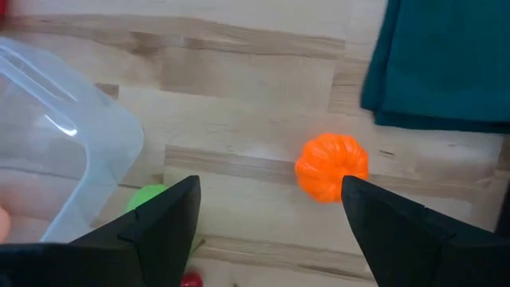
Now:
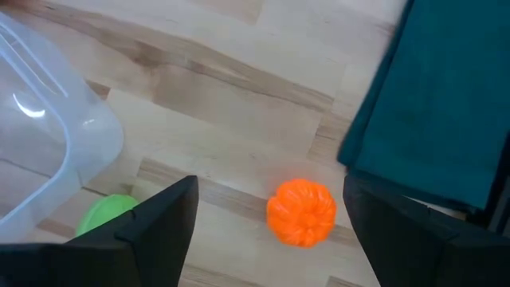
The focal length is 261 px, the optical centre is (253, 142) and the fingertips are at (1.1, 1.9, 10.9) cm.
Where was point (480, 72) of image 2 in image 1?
out of view
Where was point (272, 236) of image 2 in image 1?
[305, 197]
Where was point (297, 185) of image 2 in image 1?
[322, 141]
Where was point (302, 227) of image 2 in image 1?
[334, 182]
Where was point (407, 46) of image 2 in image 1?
out of view
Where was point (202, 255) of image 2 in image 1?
[242, 228]
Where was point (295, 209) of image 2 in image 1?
[324, 166]
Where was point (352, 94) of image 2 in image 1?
[365, 30]
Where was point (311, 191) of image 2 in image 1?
[338, 145]
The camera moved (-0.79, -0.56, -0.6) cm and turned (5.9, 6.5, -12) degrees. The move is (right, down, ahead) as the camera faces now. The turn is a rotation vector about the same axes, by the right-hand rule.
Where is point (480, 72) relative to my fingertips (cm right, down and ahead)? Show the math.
In image 1: out of view, so can't triangulate
Depth by eye ≈ 21.2 cm
Right of the camera ≈ 18.8 cm
Down from the camera ≈ -5.8 cm
Offset = (right, down, depth) − fingertips = (18.8, -5.8, 21.2) − (1.1, 1.9, 10.9) = (17.7, -7.7, 10.3) cm
If I closed now, would that point be between the fingertips? no
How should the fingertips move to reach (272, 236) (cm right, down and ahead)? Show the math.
In image 1: (305, 197)
Lens distortion: small, but the shift is too small to rely on once the turn is undone
Depth by eye ≈ 22.2 cm
Right of the camera = (x − centre x) × depth ÷ focal length = (272 − 253) × 22.2 ÷ 261 = 1.6 cm
Down from the camera = (y − centre y) × depth ÷ focal length = (236 − 142) × 22.2 ÷ 261 = 8.0 cm
Offset = (right, down, depth) − fingertips = (1.6, 8.0, 22.2) − (1.1, 1.9, 10.9) = (0.5, 6.1, 11.3) cm
If I closed now, would that point be between the fingertips? no
